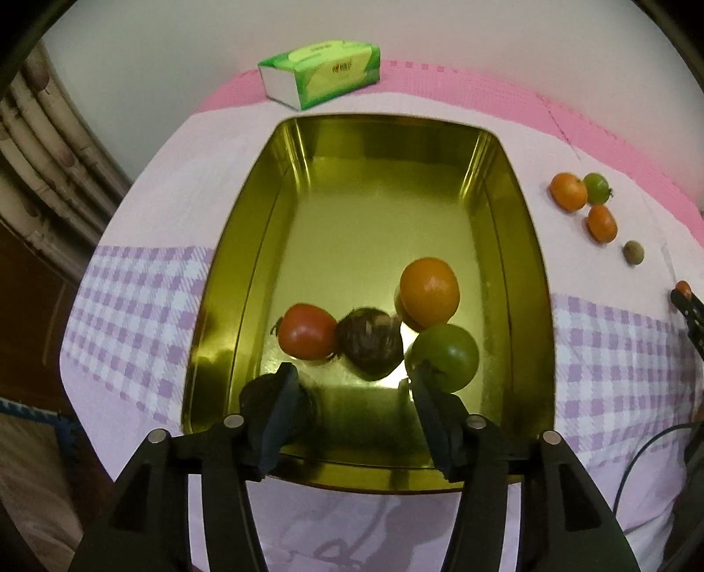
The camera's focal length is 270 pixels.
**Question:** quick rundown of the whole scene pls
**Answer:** A gold rectangular tray sits on a table with a pink, white and purple checked cloth, with several round fruit- or veg-like items inside it. A green and yellow box is behind the tray and some smaller round items are off to the right. Black gripper fingers reach in from the bottom edge.

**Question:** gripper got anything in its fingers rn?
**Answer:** no, doesn't look like it's holding anything

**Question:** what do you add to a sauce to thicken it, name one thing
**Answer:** cornstarch

**Question:** Which is the closer of the two, the checked cloth at (145, 299) or the gold tin at (515, 246)?
**Answer:** the gold tin

